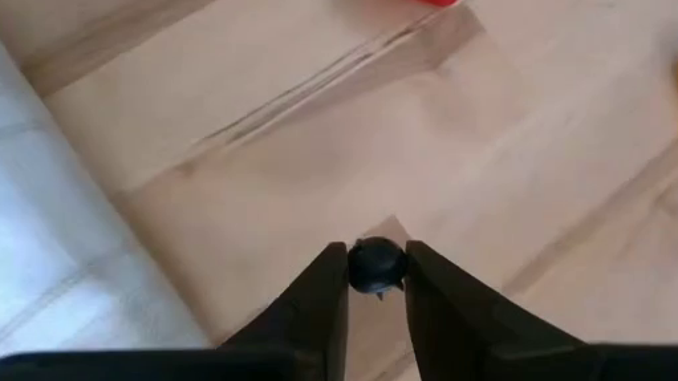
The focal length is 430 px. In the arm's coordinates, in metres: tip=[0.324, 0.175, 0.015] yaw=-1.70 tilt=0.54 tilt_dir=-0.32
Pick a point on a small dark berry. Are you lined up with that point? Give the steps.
Small dark berry: at (374, 266)
Spot straight below the gripper: (382, 259)
Error right in the image ≈ -0.003 m
Error up in the image ≈ -0.001 m
Image right, in the arm's axes = (cos(yaw), sin(yaw)) = (cos(-1.70), sin(-1.70)) = (-0.129, -0.992)
Image up, in the arm's axes = (-sin(yaw), cos(yaw)) = (0.992, -0.129)
Move = error right × image right + error up × image up = -0.003 × (-0.129, -0.992) + (-0.001) × (0.992, -0.129) = (-0.001, 0.003) m
Target = tip + move = (0.324, 0.175) + (-0.001, 0.003) = (0.323, 0.178) m
Length of the move = √((-0.001)² + 0.003²) = 0.003 m
Lined up (within 0.02 m)? 0.003 < 0.02, so yes
